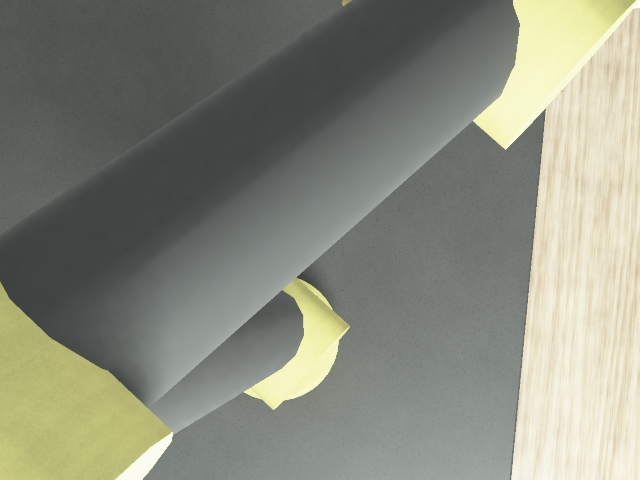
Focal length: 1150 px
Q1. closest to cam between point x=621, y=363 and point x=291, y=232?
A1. Point x=291, y=232

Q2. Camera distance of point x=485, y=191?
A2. About 112.5 cm

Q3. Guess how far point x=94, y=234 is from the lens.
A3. About 33.1 cm

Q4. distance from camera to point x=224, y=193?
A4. About 35.6 cm

